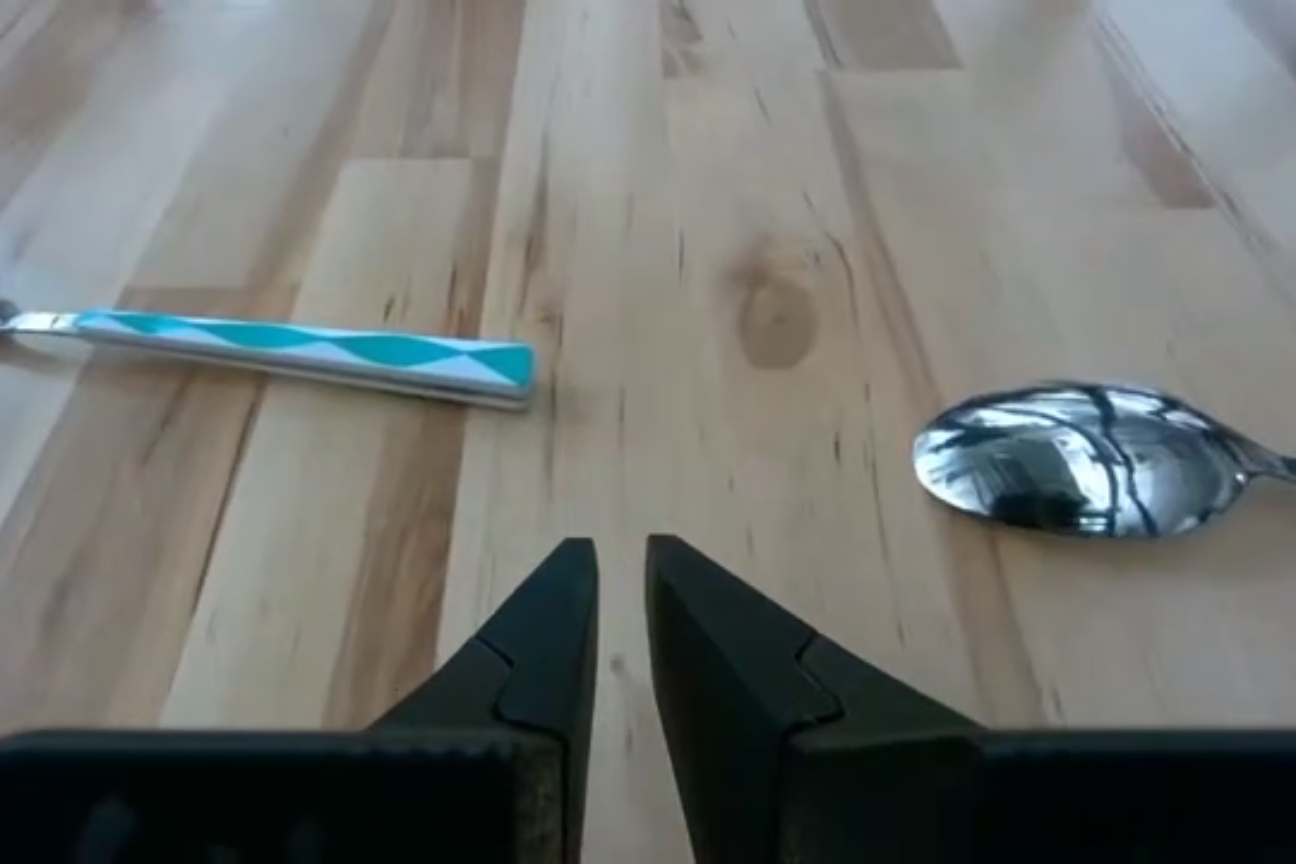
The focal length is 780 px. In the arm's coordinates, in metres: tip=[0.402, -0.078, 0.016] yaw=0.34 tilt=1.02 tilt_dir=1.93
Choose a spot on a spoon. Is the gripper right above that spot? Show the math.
Spoon: pixel (1066, 457)
Where the gripper would land: (623, 649)
Gap right in the image ≈ 0.083 m
Gap up in the image ≈ 0.032 m
Image right, in the arm's axes = (cos(yaw), sin(yaw)) = (cos(0.34), sin(0.34)) = (0.943, 0.333)
Image up, in the arm's axes = (-sin(yaw), cos(yaw)) = (-0.333, 0.943)
Move = gap right × image right + gap up × image up = 0.083 × (0.943, 0.333) + 0.032 × (-0.333, 0.943) = (0.068, 0.058) m
Target = tip + move = (0.402, -0.078) + (0.068, 0.058) = (0.470, -0.020) m
Length of the move = √(0.068² + 0.058²) = 0.089 m
Lined up (within 0.02 m)? 0.089 ≥ 0.02, so no
